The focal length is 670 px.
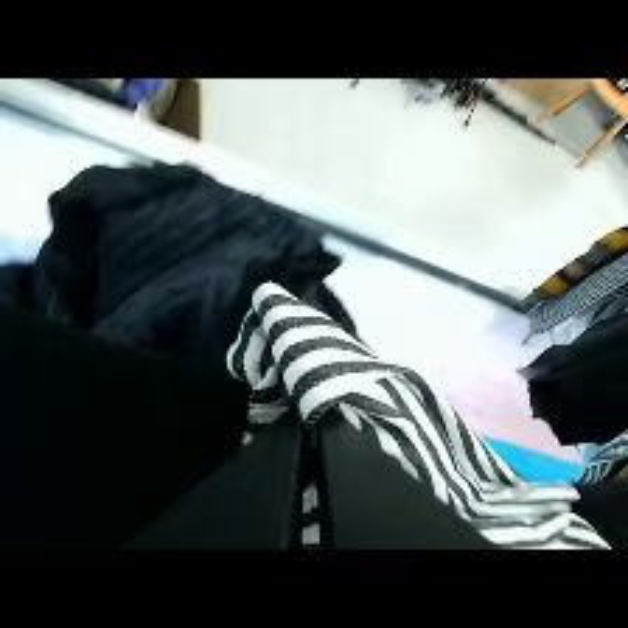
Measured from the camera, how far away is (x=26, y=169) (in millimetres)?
736

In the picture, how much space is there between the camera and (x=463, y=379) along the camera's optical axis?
3.279 feet

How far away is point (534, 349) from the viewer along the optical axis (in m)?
1.153

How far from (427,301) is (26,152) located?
615 mm

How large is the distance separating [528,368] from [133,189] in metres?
0.687

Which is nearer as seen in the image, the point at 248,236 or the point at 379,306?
the point at 248,236

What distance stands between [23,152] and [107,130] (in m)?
0.120

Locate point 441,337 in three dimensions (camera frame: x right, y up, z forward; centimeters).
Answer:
(22.6, -2.1, 102.6)

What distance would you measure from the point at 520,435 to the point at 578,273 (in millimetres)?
324

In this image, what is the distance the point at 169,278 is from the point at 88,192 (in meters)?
0.177

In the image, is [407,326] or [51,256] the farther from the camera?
[407,326]

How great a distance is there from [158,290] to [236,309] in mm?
64

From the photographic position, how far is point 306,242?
0.661m

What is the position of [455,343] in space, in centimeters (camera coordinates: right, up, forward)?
(25.0, -3.0, 103.7)

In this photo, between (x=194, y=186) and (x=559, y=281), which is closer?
(x=194, y=186)

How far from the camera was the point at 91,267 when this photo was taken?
625mm

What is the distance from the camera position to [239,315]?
47.4 cm

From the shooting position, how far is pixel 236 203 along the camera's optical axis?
2.119 feet

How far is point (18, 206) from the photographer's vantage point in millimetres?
701

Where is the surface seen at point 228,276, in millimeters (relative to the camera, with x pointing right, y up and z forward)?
(-47, 35, 490)

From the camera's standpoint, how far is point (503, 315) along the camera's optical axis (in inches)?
45.95
